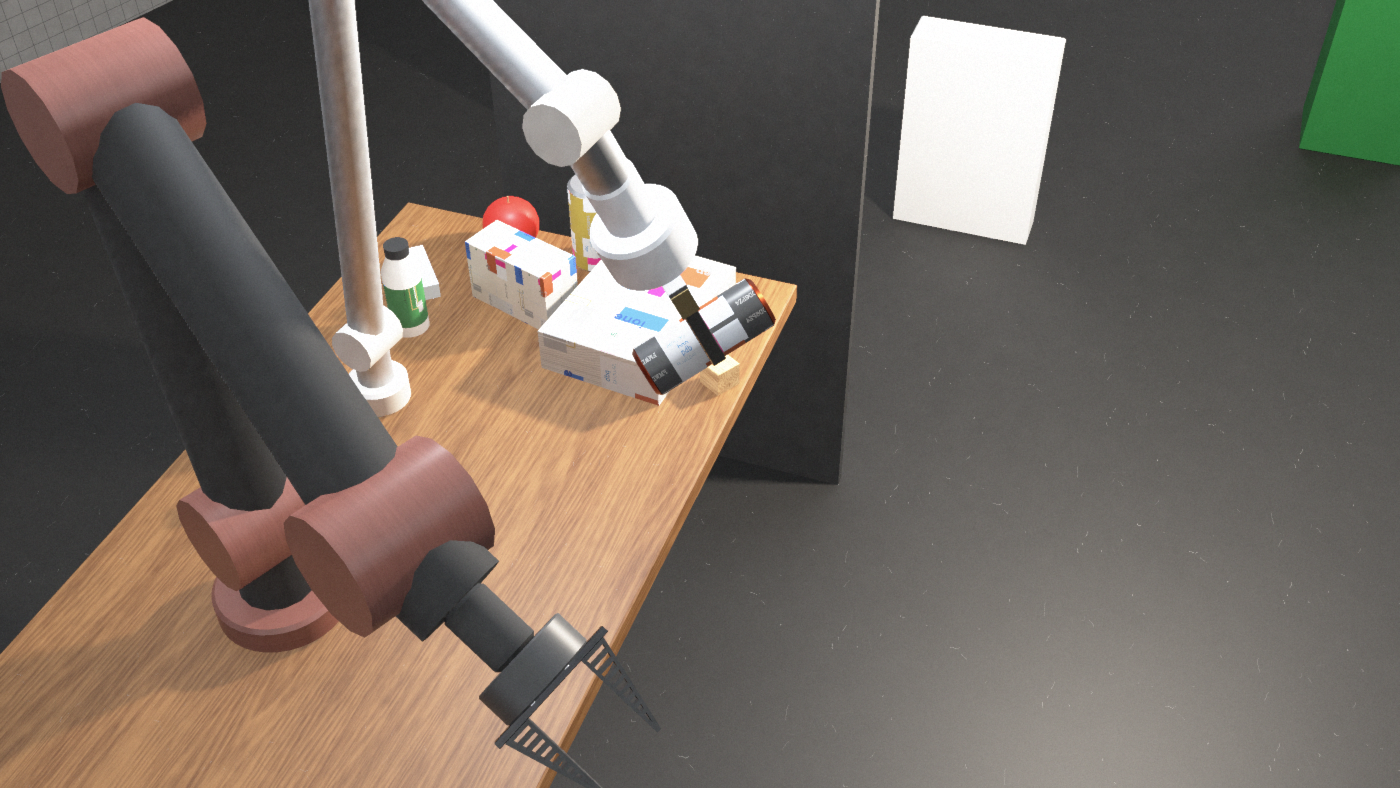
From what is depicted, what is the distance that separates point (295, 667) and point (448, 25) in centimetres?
64.5

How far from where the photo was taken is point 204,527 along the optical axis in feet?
4.348

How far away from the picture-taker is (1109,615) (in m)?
2.264

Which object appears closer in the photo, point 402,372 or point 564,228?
point 402,372

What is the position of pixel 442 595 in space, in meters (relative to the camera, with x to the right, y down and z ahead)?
(-0.179, 0.140, 0.994)

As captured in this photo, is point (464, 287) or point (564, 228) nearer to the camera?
point (464, 287)

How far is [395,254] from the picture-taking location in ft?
5.599

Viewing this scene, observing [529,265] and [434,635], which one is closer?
[434,635]

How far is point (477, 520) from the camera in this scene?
102.3 cm

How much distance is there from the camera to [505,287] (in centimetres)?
178.3

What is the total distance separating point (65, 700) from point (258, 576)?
226 mm

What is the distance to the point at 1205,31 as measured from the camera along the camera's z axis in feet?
12.067

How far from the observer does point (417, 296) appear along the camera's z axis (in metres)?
1.750

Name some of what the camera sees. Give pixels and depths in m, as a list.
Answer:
- cube (721, 376): 1.679 m
- box (519, 273): 1.748 m

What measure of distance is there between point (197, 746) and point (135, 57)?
63.8 cm

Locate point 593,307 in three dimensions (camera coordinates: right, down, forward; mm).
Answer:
(-128, -104, 1728)

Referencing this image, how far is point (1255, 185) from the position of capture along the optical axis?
10.351ft

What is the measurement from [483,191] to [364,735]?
198.1cm
